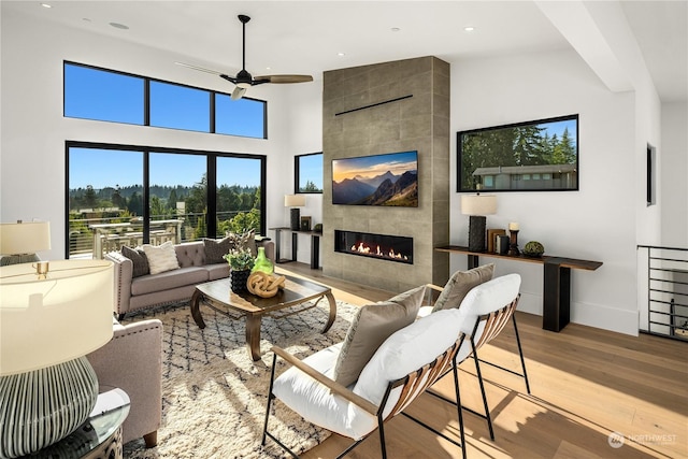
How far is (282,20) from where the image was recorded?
4.12 meters

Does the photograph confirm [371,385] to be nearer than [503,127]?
Yes

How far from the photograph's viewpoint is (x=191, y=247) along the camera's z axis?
5.26 metres

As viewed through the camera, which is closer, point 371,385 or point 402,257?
point 371,385

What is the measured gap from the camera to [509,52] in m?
4.46

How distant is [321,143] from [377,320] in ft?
18.3

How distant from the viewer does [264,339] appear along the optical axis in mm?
3689

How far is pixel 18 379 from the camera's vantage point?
1237 mm

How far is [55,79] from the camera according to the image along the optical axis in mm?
5012

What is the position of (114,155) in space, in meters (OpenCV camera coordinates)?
(-3.46, -1.12, 5.72)

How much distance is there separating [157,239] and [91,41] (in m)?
2.96

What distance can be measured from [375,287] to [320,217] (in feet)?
6.80

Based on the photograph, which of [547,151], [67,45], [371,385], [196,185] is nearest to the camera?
[371,385]

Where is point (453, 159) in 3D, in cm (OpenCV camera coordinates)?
(149, -96, 519)

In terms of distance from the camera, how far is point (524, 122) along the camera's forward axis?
448 cm

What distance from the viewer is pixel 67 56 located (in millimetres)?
5102

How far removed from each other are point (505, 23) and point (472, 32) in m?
0.38

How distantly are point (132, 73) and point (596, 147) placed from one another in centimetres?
625

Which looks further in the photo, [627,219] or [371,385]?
[627,219]

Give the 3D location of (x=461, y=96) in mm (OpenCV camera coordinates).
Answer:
(1566, -1774, 5051)

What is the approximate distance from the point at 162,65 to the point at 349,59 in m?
3.02

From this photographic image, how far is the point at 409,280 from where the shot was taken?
535cm

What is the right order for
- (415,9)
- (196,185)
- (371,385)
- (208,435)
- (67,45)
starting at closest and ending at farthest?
(371,385) → (208,435) → (415,9) → (67,45) → (196,185)
